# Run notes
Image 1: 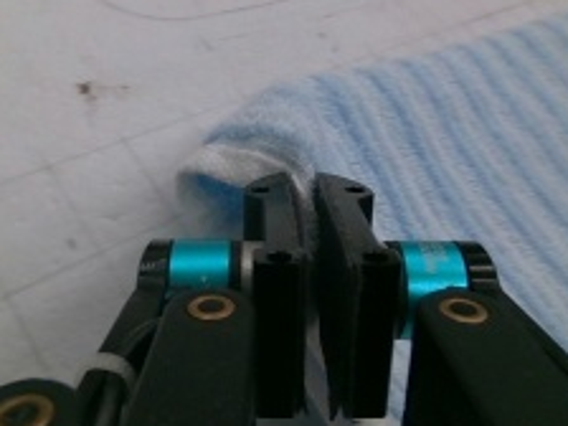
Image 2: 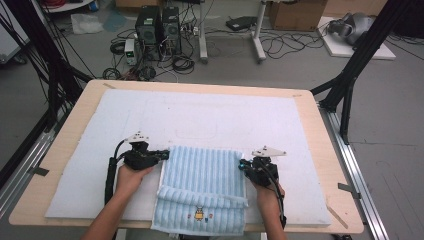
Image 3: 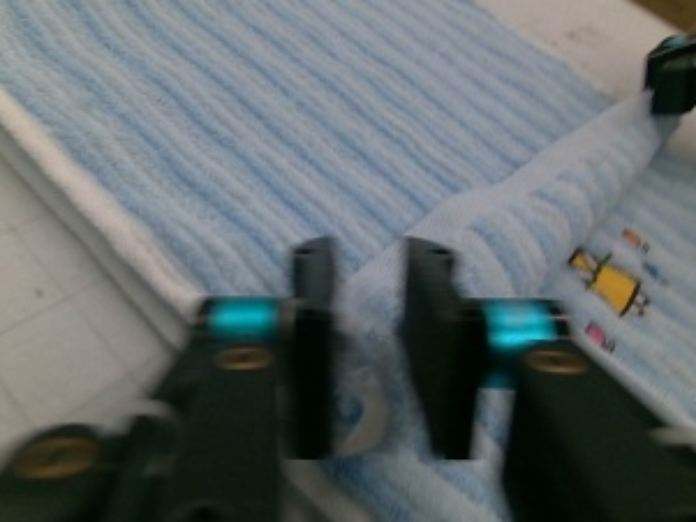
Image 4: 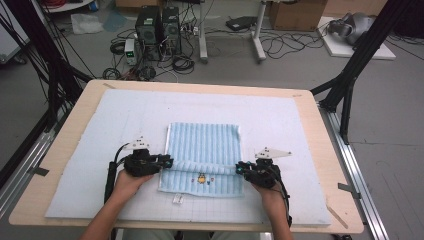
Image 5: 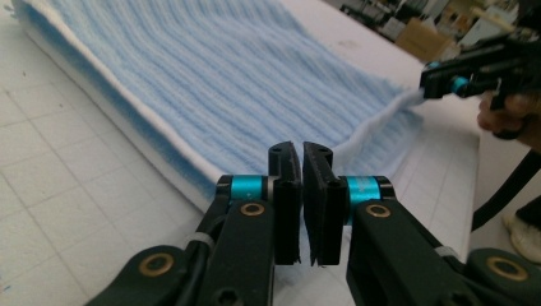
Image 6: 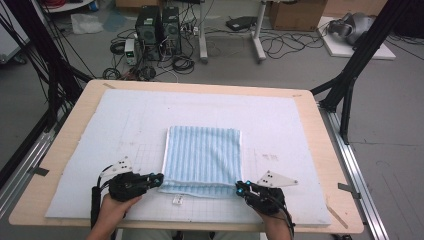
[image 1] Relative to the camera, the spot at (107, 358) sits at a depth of 6.6 cm.
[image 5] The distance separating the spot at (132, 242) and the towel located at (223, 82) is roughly 13.6 cm.
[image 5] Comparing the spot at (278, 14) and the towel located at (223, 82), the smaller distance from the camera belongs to the towel located at (223, 82).
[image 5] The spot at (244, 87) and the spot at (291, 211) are 15.7 cm apart.
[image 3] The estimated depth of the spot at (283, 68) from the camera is 19.7 cm.
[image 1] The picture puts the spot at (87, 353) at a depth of 10.5 cm.
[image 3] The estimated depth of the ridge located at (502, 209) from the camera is 16.4 cm.
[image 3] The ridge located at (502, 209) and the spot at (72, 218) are 12.6 cm apart.
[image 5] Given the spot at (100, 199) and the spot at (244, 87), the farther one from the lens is the spot at (244, 87).
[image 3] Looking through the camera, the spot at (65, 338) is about 10.6 cm away.
